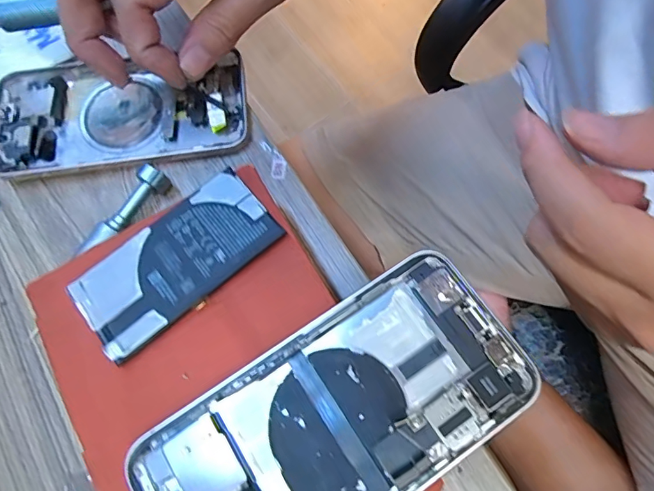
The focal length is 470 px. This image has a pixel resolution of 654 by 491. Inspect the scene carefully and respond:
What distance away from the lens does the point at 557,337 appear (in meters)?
0.481

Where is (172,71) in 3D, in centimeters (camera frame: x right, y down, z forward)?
(-8.2, -9.3, 25.3)

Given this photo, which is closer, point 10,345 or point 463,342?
point 463,342

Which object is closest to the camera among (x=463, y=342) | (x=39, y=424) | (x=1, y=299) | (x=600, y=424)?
(x=463, y=342)

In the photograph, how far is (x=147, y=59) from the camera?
0.800ft

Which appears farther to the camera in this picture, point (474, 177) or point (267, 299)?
point (474, 177)

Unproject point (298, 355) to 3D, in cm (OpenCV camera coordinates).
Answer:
(-1.1, 4.4, 18.9)

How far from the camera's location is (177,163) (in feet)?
0.881

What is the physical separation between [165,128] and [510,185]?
0.318 metres

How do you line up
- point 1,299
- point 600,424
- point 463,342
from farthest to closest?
point 600,424 → point 1,299 → point 463,342

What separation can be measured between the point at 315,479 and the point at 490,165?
36.2 centimetres

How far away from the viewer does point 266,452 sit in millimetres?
177

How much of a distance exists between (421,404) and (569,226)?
0.277ft

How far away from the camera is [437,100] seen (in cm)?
48.1

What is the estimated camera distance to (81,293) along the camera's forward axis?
20.4cm

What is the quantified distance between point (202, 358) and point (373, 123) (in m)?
0.336

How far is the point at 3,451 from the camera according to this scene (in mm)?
231

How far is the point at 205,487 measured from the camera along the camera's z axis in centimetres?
17.1

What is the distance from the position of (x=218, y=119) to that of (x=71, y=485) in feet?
0.645

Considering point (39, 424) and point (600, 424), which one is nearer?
point (39, 424)

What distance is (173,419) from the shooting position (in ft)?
0.585

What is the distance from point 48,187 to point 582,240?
0.275 metres

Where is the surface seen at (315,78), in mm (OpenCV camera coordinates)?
(-26, -404, 1133)
